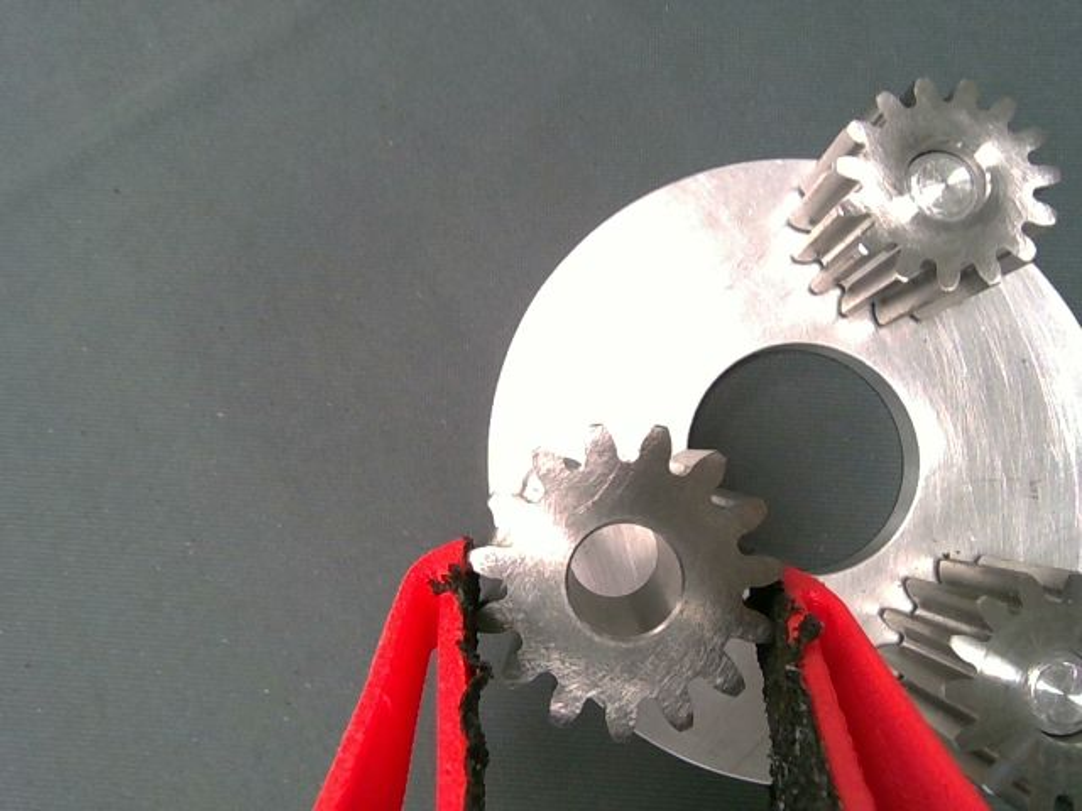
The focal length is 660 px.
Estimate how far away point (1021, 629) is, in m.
0.112
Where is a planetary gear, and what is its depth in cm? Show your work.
Location: (918, 210)
Opposite edges: (875, 107), (967, 297)
Apparent size = sqrt((967 - 875)**2 + (297 - 107)**2) = 211 px
Real size ~ 4.0 cm
Distance from the camera = focal length * real size / apparent size = 660 * 4.0 / 211 = 12.5 cm
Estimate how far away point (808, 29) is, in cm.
16.2
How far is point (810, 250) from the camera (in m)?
0.141
